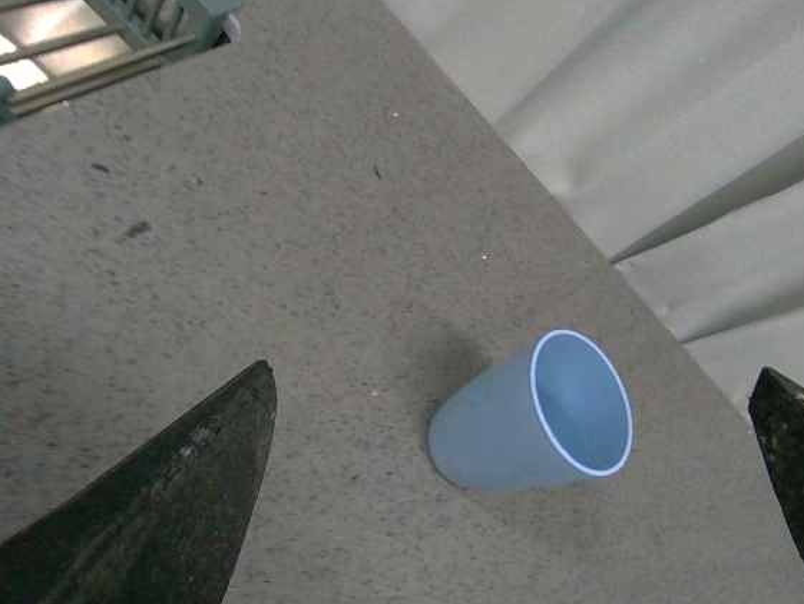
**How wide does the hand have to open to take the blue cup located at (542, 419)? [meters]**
0.069m

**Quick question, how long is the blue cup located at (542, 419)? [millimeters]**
117mm

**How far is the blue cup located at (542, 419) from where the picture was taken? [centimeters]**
27.0cm

